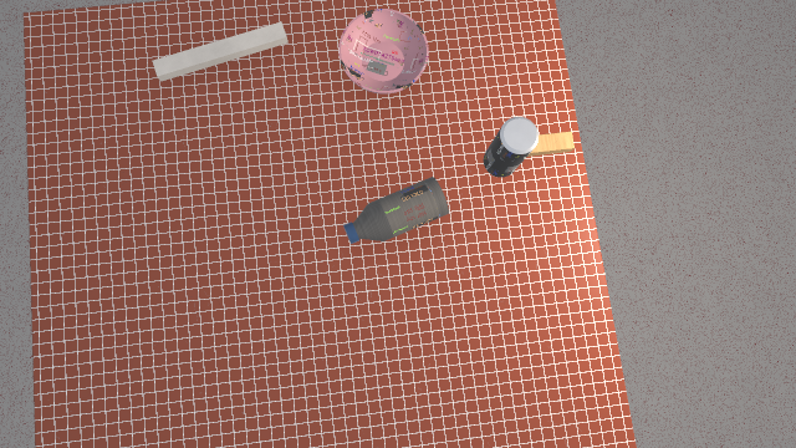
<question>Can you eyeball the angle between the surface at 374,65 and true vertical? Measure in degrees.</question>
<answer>90</answer>
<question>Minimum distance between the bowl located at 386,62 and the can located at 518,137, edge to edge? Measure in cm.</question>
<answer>14.7</answer>
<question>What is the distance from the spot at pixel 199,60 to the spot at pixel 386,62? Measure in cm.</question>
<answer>28.6</answer>
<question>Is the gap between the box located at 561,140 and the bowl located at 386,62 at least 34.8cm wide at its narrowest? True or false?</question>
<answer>False</answer>
